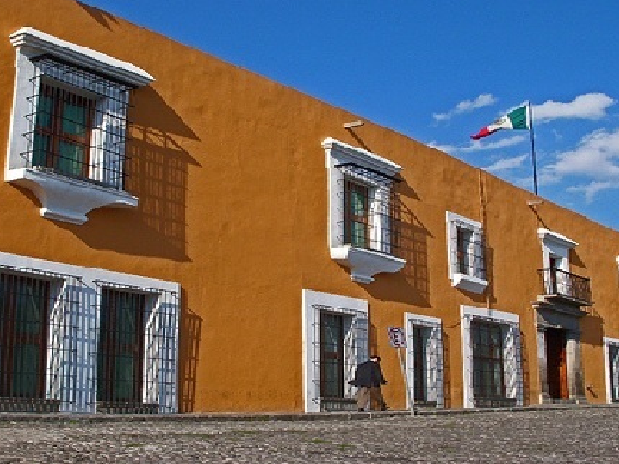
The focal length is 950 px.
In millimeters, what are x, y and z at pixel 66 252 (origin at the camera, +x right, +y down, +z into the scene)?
(-2781, 238, 10876)

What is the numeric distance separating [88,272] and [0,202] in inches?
52.0

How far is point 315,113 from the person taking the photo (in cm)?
1514

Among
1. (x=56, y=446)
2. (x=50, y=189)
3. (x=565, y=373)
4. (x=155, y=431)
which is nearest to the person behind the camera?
(x=56, y=446)

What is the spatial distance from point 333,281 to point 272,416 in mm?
3019

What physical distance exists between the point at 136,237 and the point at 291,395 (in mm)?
3598

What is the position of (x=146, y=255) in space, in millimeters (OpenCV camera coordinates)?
(-2015, 293, 11769)

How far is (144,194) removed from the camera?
11.8m

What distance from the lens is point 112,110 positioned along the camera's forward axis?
1156cm

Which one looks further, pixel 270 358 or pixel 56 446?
pixel 270 358

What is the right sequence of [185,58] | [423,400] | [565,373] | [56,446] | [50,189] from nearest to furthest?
1. [56,446]
2. [50,189]
3. [185,58]
4. [423,400]
5. [565,373]

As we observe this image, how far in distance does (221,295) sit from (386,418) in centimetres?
308

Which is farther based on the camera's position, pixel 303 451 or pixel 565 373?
pixel 565 373

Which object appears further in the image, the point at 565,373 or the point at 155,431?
the point at 565,373

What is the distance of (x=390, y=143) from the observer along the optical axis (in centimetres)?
1681

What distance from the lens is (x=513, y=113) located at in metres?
21.6

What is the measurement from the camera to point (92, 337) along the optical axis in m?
11.0

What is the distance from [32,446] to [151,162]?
565cm

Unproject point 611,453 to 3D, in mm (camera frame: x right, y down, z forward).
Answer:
(2661, 1953, 8400)

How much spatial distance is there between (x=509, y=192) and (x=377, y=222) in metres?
5.44

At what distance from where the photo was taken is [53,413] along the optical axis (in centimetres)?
1033

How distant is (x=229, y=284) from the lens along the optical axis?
508 inches

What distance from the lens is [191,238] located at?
12418 mm
